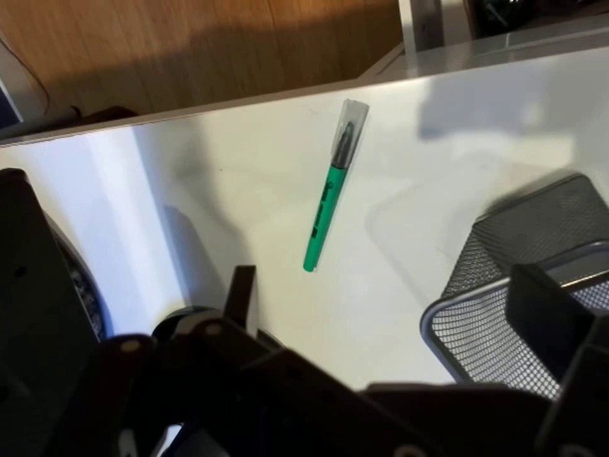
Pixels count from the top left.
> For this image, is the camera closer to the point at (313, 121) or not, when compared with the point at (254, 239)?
yes
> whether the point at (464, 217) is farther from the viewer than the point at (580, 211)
yes
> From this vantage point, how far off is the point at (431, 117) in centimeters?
about 27.6 centimeters
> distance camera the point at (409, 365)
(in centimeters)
about 37.6 centimeters
